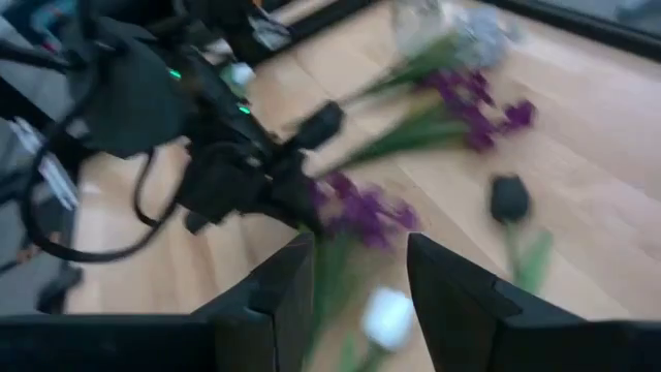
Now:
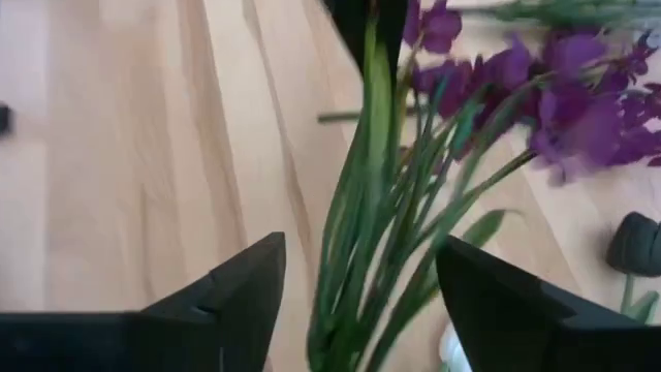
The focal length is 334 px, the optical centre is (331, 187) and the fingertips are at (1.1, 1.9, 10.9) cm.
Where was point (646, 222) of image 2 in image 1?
[503, 178]
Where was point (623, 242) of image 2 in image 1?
[494, 200]
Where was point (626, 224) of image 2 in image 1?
[490, 186]
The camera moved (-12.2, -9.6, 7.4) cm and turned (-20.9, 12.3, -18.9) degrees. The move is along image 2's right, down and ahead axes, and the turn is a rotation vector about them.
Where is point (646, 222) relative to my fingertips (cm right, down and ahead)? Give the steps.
In image 1: (503, 178)
Lens distortion: small
Without the rotation = (503, 178) rotated by (20.9, -12.3, 18.9) degrees = (440, 102)
Parallax in x = 440 - 646 = -206 px
Pixels from centre = 440 - 331 = 109 px
Depth = (focal length · move right - pixels from centre · move ahead) / parallax = (334 · (-12.2) - 109 · 7.4) / (-206) = (-4074.8 - 806.6) / (-206) = -4881.4 / (-206) = 23.7 cm
Right of the camera ≈ 22.6 cm
Down from the camera ≈ 2.5 cm
From the fingertips = (right, down, depth) - fingertips = (22.6, 2.5, 23.7) - (1.1, 1.9, 10.9) = (21.5, 0.6, 12.8) cm
Between the fingers? no
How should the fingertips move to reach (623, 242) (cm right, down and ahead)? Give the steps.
In image 1: (494, 200)
Lens distortion: small
Without the rotation = (494, 200) rotated by (20.9, -12.3, 18.9) degrees = (423, 119)
Parallax in x = 423 - 623 = -200 px
Pixels from centre = 423 - 331 = 92 px
Depth = (focal length · move right - pixels from centre · move ahead) / parallax = (334 · (-12.2) - 92 · 7.4) / (-200) = (-4074.8 - 680.8) / (-200) = -4755.6 / (-200) = 23.8 cm
Right of the camera ≈ 21.1 cm
Down from the camera ≈ 4.0 cm
From the fingertips = (right, down, depth) - fingertips = (21.1, 4.0, 23.8) - (1.1, 1.9, 10.9) = (20.0, 2.1, 12.9) cm
Between the fingers? no
